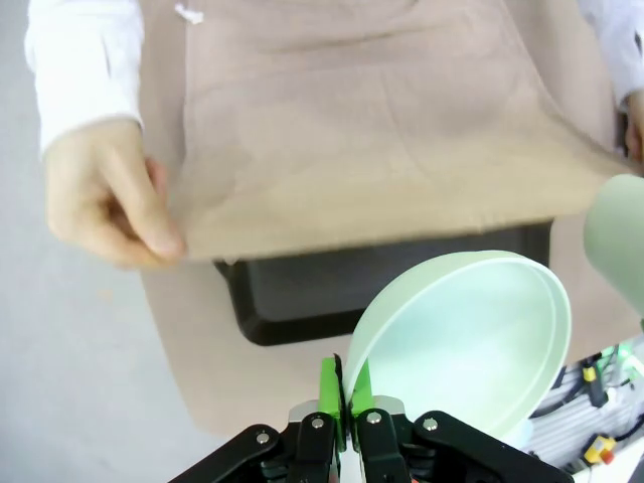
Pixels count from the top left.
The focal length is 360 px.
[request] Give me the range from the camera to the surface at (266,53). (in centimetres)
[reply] roughly 35.9 cm
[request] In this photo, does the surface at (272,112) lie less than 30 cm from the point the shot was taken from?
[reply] nope
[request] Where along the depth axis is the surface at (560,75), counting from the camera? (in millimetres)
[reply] roughly 417 mm
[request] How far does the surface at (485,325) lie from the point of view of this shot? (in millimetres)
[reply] roughly 166 mm
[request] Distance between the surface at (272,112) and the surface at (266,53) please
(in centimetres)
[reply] roughly 6.8 cm
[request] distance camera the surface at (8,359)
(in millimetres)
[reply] roughly 1268 mm
